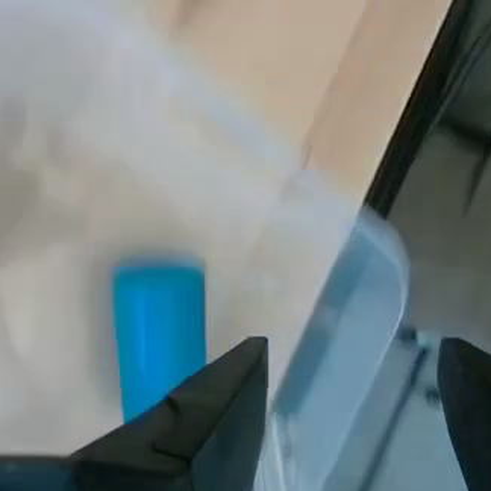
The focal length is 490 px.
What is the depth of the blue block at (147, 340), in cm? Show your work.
True size ≈ 3.3 cm
Opposite edges: (116, 341), (204, 339)
Size in the image = √((204 - 116)² + (341 - 339)²) = 88 px
Depth = focal length · true size / size in the image = 490 · 3.3 / 88 = 18.4 cm
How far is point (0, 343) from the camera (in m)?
0.168
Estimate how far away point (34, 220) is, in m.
0.165
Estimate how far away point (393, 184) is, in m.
0.282
